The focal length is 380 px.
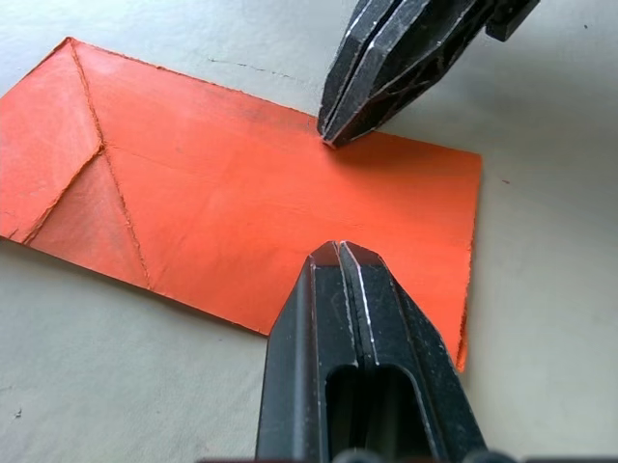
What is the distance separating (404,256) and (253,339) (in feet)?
0.151

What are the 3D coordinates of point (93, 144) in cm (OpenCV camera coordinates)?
(-6.3, -2.5, 11.0)

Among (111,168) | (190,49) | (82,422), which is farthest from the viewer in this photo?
(190,49)

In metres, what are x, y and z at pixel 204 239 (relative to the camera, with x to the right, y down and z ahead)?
(-0.028, 0.002, 0.101)

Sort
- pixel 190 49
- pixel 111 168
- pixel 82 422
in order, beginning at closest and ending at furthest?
pixel 82 422 < pixel 111 168 < pixel 190 49

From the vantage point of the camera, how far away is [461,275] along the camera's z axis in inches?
4.08

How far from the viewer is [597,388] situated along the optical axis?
93 mm

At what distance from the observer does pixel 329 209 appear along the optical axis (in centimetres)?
11.1

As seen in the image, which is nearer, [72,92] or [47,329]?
[47,329]

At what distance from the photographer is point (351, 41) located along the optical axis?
0.356 ft

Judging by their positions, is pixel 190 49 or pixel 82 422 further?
pixel 190 49

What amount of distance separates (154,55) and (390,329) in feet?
0.427

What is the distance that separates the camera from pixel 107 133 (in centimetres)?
11.5

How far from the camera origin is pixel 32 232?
9.7 cm

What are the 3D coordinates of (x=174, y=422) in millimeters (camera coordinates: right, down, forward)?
(-31, 44, 85)

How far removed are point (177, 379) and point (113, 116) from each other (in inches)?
3.29

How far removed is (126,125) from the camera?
0.387ft

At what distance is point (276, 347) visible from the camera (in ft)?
0.208

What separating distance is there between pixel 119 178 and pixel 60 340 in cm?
4.4

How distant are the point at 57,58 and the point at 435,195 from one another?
0.138 meters

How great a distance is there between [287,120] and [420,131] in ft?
0.145

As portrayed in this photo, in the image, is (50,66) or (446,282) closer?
(446,282)

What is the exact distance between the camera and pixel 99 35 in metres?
0.141
